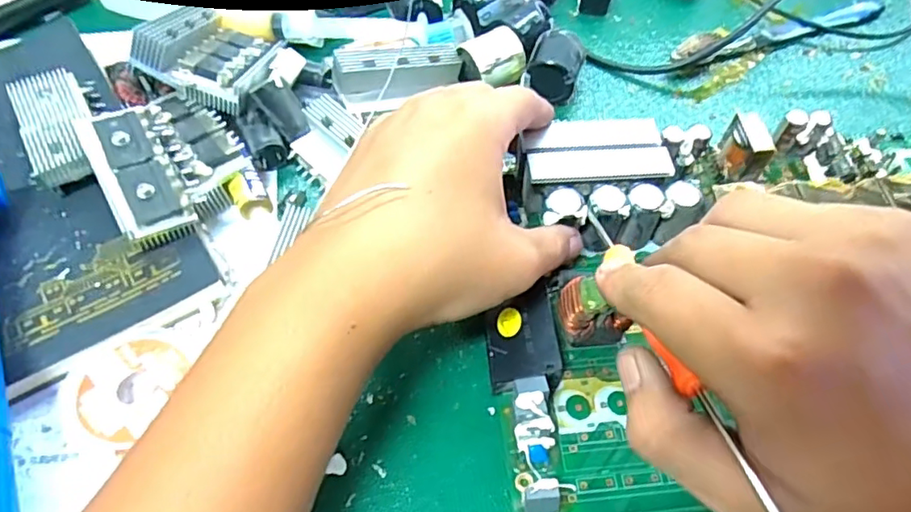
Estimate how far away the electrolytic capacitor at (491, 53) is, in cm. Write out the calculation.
Endpoints: (459, 56), (526, 56)
Real size: about 3.9 cm
Size in the image = 526 - 459 = 67 px
Focal length: about 570 px
Distance from the camera = focal length * real size / size in the image = 570 * 3.9 / 67 = 33.2 cm
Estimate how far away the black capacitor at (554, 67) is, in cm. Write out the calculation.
Endpoints: (569, 32), (542, 97)
Real size: about 4.2 cm
Size in the image = sqrt((569 - 542)^2 + (97 - 32)^2) = 70 px
Distance from the camera = focal length * real size / size in the image = 570 * 4.2 / 70 = 34.2 cm
